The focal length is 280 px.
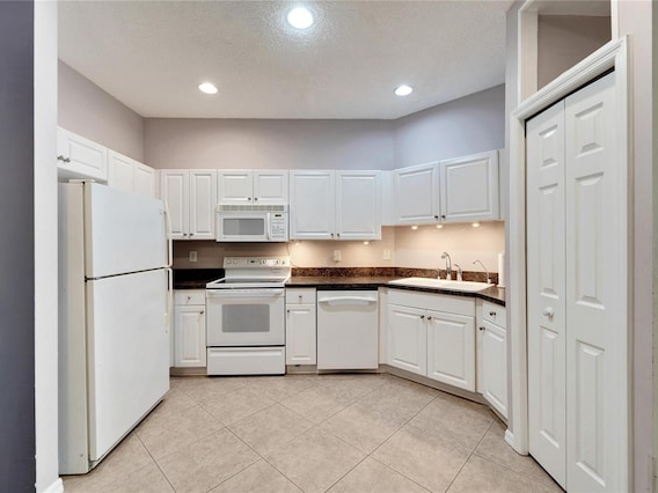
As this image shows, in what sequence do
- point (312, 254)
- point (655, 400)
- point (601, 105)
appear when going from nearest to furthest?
point (655, 400), point (601, 105), point (312, 254)

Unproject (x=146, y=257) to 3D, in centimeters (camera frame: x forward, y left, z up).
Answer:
(202, 128, -8)

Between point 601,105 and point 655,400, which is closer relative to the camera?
point 655,400

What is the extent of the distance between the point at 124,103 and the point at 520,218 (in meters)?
3.68

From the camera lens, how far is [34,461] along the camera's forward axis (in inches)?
52.4

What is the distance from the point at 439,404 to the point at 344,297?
1140mm

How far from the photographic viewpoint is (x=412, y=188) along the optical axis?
281 cm

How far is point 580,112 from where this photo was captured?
1.26 metres

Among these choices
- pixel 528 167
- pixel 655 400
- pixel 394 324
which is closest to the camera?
pixel 655 400

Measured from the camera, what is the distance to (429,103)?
2865mm

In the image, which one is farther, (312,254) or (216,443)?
(312,254)

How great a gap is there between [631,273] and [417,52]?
191cm

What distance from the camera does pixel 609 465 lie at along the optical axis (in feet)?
3.76

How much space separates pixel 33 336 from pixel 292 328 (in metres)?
1.74

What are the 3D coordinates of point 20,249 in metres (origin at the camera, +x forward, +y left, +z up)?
(1.33, 1.41, -0.01)

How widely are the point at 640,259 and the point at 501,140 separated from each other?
6.11ft

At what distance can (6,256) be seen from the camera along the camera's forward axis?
4.31ft

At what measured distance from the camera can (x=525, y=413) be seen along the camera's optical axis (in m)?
1.61

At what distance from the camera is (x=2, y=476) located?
1300 mm

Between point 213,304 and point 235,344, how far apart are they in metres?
0.42

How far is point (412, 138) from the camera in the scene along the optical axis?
311cm

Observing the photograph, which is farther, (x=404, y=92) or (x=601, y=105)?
(x=404, y=92)

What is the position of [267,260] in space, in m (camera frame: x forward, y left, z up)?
(3.24, 0.70, -0.17)
